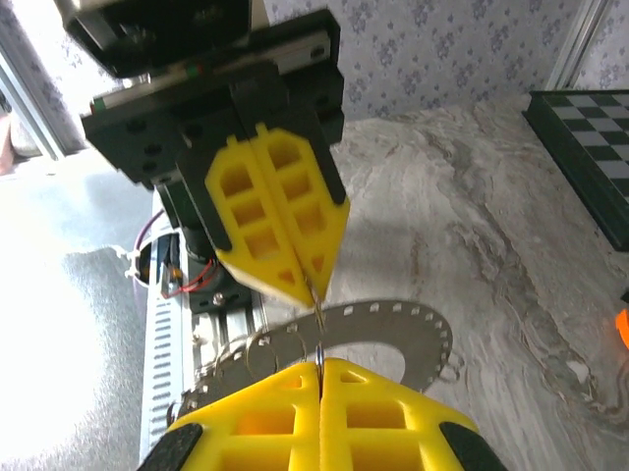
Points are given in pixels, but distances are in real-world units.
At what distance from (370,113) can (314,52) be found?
0.663m

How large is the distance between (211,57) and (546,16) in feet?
2.768

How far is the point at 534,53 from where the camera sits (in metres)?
0.782

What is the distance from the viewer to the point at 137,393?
375 mm

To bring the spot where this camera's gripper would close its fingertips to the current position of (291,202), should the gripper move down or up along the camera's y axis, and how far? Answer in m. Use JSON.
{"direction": "up", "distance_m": 0.047}

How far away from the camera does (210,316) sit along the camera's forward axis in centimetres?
43.4

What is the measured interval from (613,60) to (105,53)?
3.082ft

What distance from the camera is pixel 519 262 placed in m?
0.472

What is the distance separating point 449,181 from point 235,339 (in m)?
0.393

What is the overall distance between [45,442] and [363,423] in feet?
1.321

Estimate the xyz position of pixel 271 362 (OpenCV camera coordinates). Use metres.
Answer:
(-0.017, 0.050, 0.151)

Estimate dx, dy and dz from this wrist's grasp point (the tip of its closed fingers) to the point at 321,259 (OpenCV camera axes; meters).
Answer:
(0.001, -0.027, 0.044)

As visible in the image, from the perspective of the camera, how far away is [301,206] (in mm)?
136

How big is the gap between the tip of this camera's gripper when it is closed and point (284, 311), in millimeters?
347

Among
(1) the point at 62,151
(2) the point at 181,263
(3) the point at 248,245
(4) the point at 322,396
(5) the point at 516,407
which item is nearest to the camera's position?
(4) the point at 322,396

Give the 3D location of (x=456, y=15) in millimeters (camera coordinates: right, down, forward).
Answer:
(254, -399, 686)

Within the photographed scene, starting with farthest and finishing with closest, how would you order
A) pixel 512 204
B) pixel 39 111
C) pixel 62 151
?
pixel 62 151, pixel 39 111, pixel 512 204

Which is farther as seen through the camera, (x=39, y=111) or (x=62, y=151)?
(x=62, y=151)

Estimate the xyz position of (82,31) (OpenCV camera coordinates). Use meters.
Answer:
(-0.050, -0.044, 0.081)

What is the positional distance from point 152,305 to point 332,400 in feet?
1.396

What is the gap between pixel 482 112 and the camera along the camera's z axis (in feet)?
2.387

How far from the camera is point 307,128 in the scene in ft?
0.445

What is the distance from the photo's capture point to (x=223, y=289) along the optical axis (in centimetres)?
44.8

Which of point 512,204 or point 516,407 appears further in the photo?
point 512,204

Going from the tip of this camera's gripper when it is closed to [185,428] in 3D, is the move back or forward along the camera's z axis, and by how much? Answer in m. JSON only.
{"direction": "back", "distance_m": 0.030}

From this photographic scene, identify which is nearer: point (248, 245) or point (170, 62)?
point (170, 62)

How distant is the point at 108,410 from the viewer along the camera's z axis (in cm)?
36.4
